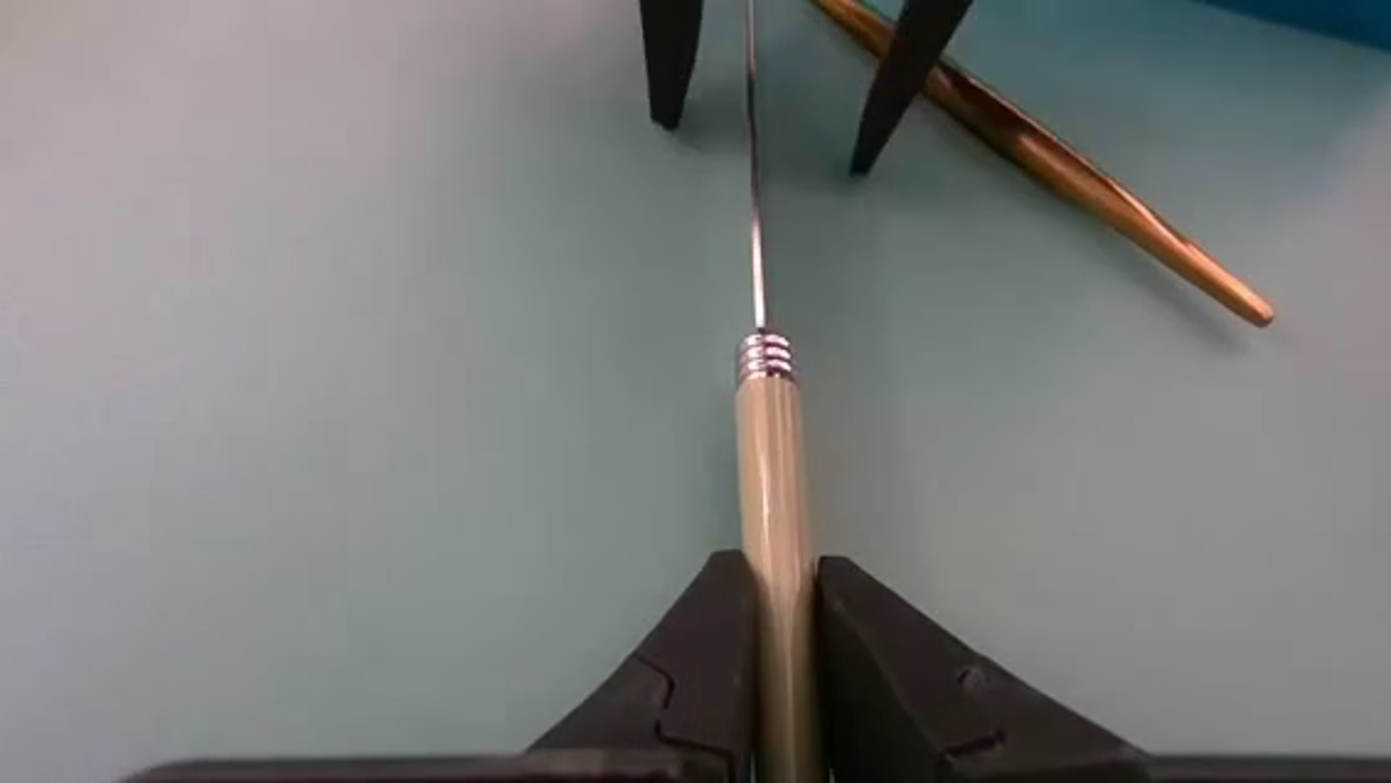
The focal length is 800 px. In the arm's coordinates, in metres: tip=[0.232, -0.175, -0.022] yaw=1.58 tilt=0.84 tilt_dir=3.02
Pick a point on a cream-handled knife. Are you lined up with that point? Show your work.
Cream-handled knife: pixel (771, 444)
Where the gripper would land if it went straight down: (782, 589)
Gap right in the picture: about -0.003 m
Gap up in the picture: about 0.019 m
Picture right, in the arm's axes = (cos(yaw), sin(yaw)) = (cos(1.58), sin(1.58)) = (-0.009, 1.000)
Picture up, in the arm's axes = (-sin(yaw), cos(yaw)) = (-1.000, -0.009)
Move = gap right * picture right + gap up * picture up = -0.003 * (-0.009, 1.000) + 0.019 * (-1.000, -0.009) = (-0.019, -0.003) m
New position = tip + move = (0.232, -0.175) + (-0.019, -0.003) = (0.213, -0.178) m
Length of the move = sqrt((-0.019)^2 + (-0.003)^2) = 0.019 m
Lined up (within 0.02 m)? 0.019 < 0.02, so yes
